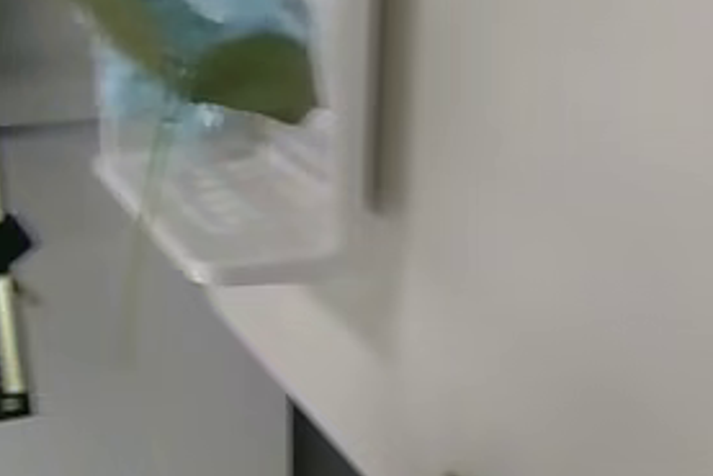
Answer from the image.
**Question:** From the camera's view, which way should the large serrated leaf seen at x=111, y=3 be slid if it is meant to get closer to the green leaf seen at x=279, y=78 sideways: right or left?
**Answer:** right

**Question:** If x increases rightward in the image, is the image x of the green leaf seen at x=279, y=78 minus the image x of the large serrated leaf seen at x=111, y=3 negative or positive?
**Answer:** positive

